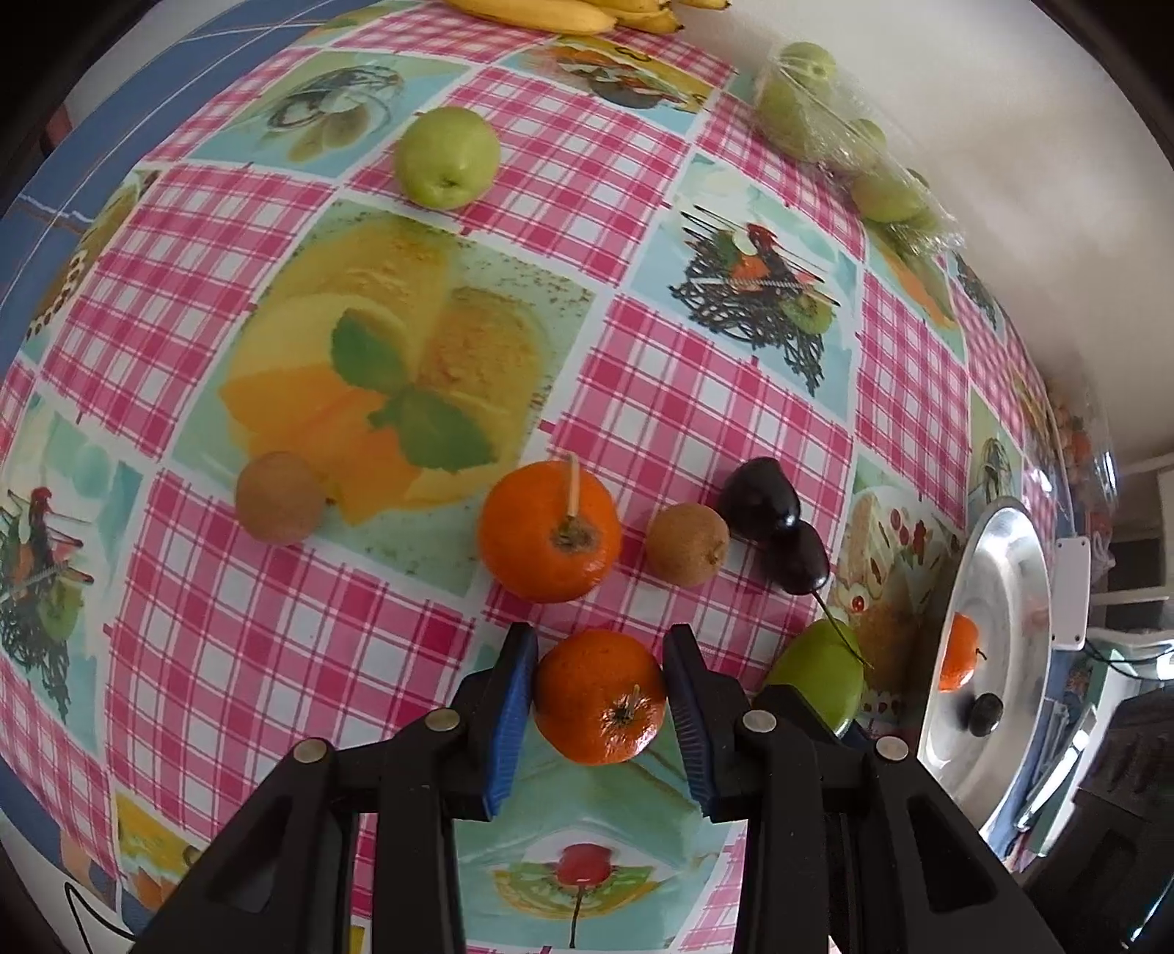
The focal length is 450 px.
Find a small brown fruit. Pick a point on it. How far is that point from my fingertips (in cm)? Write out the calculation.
Where the fingertips would meet: pixel (594, 634), depth ≈ 13.1 cm
Small brown fruit: pixel (687, 541), depth ≈ 12.7 cm
Ahead = object depth - fingertip depth = 12.7 - 13.1 = -0.4 cm
Right of the fingertips ≈ 2.7 cm
Down from the fingertips ≈ -2.8 cm
Total distance = √(ahead² + right² + down²) = √((-0.4)² + 2.7² + (-2.8)²) = 3.9 cm
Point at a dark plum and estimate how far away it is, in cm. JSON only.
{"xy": [756, 501], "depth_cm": 13.7}
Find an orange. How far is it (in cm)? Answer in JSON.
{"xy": [596, 687], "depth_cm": 10.4}
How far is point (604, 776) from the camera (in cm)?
13.1
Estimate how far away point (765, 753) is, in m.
0.068
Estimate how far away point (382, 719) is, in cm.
11.3
